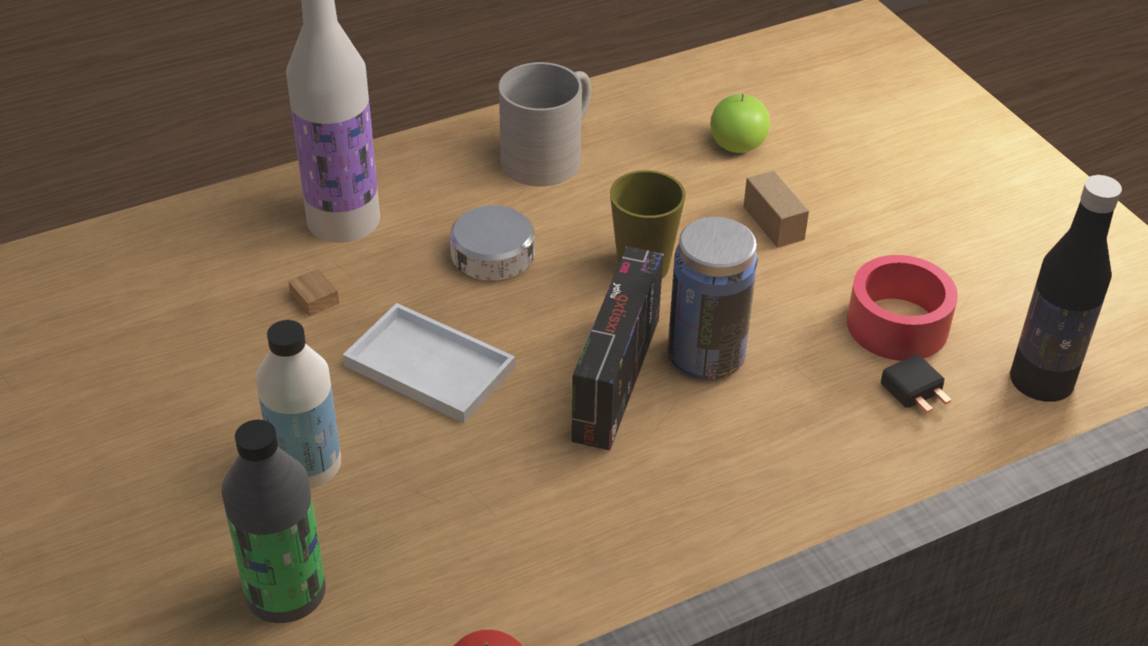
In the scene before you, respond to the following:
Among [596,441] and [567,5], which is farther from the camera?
[567,5]

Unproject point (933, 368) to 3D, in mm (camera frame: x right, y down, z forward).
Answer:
(334, 42, 1432)

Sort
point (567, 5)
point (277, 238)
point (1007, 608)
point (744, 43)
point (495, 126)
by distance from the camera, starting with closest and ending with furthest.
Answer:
point (1007, 608), point (277, 238), point (495, 126), point (744, 43), point (567, 5)

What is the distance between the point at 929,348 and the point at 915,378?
5.4 centimetres

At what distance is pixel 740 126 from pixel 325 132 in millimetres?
453

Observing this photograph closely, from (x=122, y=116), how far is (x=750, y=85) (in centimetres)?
175.9

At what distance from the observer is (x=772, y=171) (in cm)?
161.1

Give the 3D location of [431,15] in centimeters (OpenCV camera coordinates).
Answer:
(-31.6, -68.4, 342.6)

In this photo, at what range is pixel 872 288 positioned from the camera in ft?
4.950

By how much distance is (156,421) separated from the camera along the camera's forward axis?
4.590 ft

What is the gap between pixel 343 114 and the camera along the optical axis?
1.476 m

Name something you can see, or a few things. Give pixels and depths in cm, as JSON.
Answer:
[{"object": "can", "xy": [492, 243], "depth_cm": 153.1}]

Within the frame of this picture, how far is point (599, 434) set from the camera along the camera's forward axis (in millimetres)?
1368

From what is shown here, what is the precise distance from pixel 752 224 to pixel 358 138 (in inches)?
16.44

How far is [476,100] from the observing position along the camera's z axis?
3194mm

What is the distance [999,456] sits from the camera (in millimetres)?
1381

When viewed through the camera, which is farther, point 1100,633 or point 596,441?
point 596,441

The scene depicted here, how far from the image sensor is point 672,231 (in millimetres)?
1500
